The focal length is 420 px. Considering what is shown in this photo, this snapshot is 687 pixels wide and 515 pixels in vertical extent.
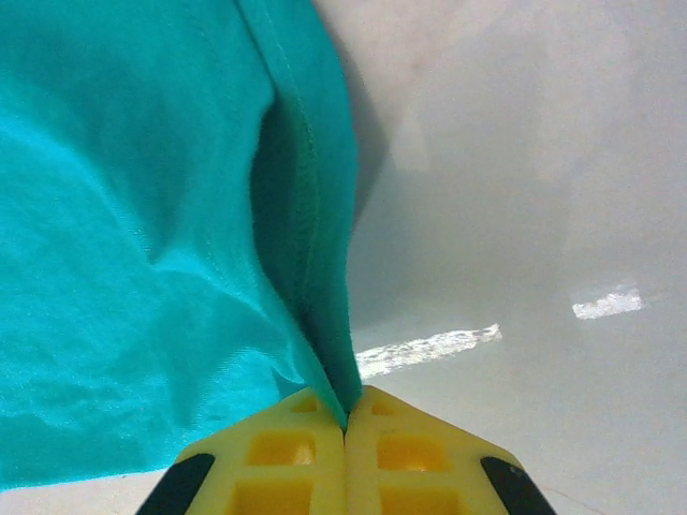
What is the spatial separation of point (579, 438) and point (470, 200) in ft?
0.246

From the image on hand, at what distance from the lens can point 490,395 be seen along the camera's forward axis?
0.120 m

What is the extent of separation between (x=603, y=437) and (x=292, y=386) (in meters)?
0.089

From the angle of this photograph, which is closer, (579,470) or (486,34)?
(486,34)

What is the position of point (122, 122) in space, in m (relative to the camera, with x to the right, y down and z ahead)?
(-0.056, -0.035, 0.107)

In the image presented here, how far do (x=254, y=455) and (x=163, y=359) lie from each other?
87 millimetres

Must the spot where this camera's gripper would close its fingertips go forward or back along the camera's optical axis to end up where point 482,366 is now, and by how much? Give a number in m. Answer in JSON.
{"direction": "forward", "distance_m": 0.023}

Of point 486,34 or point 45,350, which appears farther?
point 45,350

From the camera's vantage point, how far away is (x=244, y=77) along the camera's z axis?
95 millimetres

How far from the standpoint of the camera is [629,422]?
0.365ft

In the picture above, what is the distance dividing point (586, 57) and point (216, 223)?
9.1cm

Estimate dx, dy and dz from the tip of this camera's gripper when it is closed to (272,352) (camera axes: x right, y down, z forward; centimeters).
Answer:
(-2.2, -0.6, 2.9)

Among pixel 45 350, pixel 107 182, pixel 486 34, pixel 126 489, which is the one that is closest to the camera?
pixel 486 34

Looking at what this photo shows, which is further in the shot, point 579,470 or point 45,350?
point 45,350

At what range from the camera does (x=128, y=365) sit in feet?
0.480

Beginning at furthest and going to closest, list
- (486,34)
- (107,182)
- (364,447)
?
1. (107,182)
2. (486,34)
3. (364,447)

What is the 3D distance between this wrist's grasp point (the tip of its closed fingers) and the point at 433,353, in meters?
0.036

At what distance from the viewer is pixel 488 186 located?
0.327ft

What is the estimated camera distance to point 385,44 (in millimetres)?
95

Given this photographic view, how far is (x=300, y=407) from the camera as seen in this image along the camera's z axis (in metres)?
0.080

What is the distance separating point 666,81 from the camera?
0.084 metres

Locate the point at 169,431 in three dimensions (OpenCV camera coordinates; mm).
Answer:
(-63, 64, 154)

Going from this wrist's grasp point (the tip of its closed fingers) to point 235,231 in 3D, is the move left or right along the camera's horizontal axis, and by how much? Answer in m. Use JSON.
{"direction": "left", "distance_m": 0.028}

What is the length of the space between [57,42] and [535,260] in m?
0.129

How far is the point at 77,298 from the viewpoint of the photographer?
139 millimetres

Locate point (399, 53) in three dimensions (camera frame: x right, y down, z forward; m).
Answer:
(0.013, -0.046, 0.095)

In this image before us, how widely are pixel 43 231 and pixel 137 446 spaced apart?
0.090m
